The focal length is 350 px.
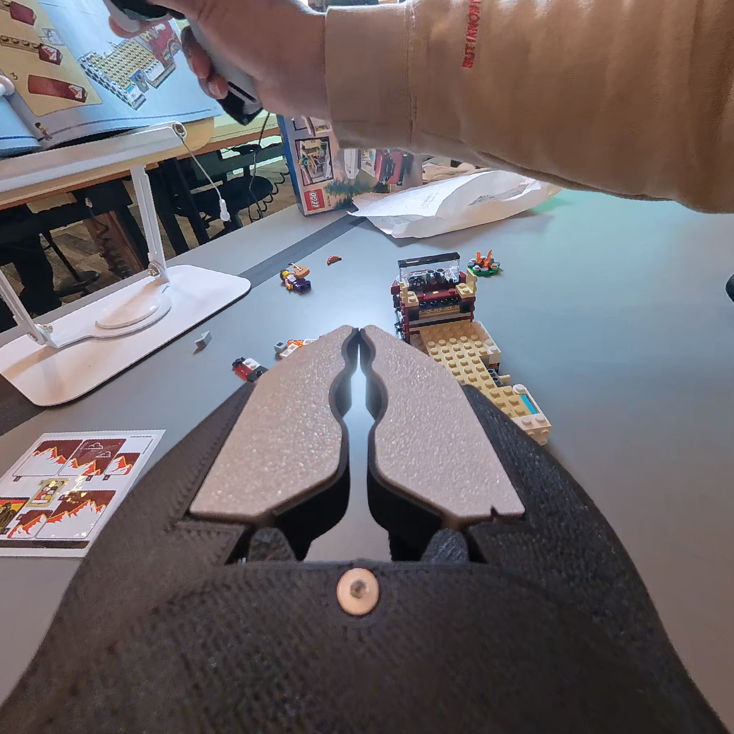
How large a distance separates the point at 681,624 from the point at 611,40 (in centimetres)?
26.7

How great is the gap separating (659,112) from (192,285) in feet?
1.424

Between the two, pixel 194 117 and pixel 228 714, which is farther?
pixel 194 117

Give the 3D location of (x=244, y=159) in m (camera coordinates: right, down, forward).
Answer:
(-0.594, -1.007, 1.636)

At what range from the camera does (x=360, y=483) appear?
20.2 centimetres

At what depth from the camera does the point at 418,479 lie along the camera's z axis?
71 mm

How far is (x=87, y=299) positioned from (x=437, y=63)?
463mm

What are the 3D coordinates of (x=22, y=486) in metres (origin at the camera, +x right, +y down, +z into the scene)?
(-0.221, 0.076, 0.223)

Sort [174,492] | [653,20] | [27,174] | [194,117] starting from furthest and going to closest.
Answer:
[194,117]
[27,174]
[653,20]
[174,492]

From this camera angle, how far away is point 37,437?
0.253 metres

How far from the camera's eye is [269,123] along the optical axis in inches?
70.03

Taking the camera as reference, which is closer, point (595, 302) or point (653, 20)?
point (653, 20)

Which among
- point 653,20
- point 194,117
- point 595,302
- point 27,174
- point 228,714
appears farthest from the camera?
point 194,117

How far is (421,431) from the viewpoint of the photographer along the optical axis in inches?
3.23

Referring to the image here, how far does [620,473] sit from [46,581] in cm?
30.1

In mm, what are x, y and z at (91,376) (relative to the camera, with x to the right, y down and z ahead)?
(-238, 8, 297)

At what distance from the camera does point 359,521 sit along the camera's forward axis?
0.185 meters

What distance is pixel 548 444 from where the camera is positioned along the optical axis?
20.8 centimetres

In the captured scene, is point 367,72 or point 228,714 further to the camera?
point 367,72

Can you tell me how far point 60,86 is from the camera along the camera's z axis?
234mm

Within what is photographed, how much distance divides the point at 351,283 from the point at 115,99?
247 millimetres

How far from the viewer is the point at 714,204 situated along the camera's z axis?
20.8cm

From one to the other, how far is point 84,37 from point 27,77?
0.062m
